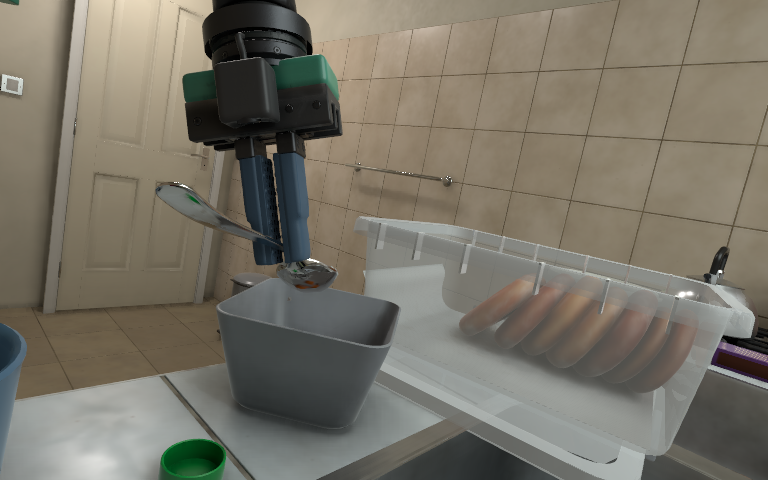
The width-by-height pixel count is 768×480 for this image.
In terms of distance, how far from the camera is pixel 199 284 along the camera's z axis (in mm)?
2996

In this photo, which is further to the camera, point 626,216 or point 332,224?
point 332,224

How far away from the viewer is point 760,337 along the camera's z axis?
97.1 centimetres

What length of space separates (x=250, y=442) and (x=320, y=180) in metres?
2.24

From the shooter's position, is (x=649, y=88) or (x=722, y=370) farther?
(x=649, y=88)

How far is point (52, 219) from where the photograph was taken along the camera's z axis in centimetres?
231.8

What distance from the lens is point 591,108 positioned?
1455mm

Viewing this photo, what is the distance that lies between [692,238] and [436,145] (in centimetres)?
101.3

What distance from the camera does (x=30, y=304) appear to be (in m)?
2.43

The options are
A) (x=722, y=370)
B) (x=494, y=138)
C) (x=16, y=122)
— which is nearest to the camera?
(x=722, y=370)

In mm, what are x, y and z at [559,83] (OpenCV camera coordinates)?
(630, -561, 1533)

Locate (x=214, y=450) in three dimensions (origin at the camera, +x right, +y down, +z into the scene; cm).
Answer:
(-8.9, 11.1, 22.5)

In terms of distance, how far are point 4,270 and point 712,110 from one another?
3234mm

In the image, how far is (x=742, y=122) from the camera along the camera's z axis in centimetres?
118.5

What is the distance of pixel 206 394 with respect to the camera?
0.956ft

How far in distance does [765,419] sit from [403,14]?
204.1cm

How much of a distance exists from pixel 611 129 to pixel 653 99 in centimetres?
14.0

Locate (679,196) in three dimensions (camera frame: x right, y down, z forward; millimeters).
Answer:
(882, -130, 1276)

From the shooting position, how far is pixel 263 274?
264.7 centimetres

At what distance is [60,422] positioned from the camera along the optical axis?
0.23m

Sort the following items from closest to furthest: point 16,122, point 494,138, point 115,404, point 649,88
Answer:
point 115,404 < point 649,88 < point 494,138 < point 16,122

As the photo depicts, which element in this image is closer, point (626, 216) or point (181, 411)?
point (181, 411)

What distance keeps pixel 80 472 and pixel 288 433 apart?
4.18 inches
